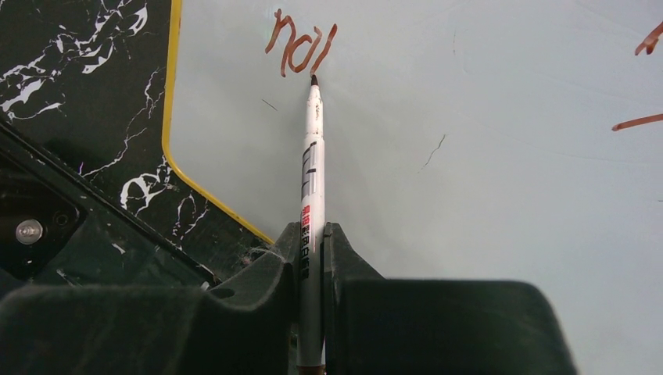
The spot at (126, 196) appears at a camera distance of 0.278 meters.
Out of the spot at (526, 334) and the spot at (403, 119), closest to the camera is the spot at (526, 334).
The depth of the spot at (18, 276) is 0.266 meters.
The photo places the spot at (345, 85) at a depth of 0.156 meters.
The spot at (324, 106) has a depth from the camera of 0.165 meters.
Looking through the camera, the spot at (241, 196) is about 0.240 meters away.
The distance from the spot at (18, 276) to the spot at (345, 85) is 0.301 meters.
